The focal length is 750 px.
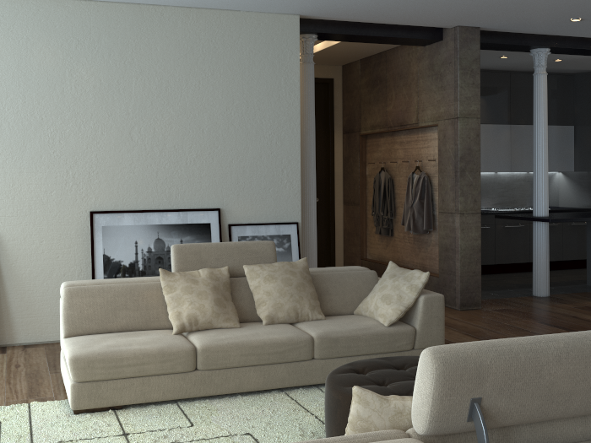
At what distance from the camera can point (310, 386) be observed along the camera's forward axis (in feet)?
16.7

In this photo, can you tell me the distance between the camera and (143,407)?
15.2ft

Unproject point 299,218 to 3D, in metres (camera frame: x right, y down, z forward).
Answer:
(0.04, -0.03, 7.28)

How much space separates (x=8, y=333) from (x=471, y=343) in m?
5.18

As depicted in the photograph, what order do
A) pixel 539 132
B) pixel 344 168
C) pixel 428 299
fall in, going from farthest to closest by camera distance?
1. pixel 344 168
2. pixel 539 132
3. pixel 428 299

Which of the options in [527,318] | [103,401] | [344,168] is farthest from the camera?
[344,168]

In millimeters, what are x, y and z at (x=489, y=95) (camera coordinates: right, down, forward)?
(2883, -1874, 11137)

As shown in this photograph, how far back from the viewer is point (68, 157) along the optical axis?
21.3 feet

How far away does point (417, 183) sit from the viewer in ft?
28.5

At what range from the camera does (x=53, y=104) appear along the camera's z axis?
6.41 metres

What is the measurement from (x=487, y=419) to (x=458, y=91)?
239 inches

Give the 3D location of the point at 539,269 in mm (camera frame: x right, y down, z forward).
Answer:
(2846, 559, 8857)

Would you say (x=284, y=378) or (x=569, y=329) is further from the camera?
(x=569, y=329)

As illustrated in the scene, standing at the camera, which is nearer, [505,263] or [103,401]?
[103,401]

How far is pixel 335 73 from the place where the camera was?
34.4ft

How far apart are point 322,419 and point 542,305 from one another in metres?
4.61

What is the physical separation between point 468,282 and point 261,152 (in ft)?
8.74

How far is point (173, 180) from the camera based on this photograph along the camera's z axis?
6821 millimetres

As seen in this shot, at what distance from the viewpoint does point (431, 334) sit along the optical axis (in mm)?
5311

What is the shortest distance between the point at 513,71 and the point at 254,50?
5705mm

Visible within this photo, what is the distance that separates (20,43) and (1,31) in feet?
0.59

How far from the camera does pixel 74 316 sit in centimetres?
497
